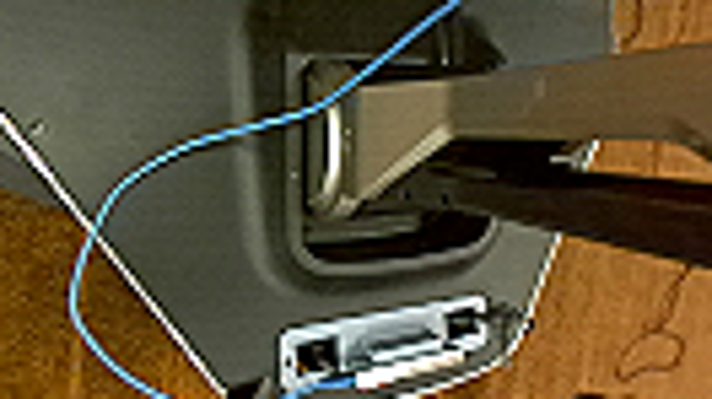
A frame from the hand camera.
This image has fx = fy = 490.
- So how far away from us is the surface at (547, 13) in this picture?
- 53.7 centimeters
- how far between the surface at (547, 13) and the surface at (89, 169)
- 47.9 centimeters
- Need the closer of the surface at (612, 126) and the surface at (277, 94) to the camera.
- the surface at (612, 126)
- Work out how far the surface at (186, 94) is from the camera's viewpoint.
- 36.8 centimeters
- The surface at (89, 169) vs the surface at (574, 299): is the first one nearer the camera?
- yes
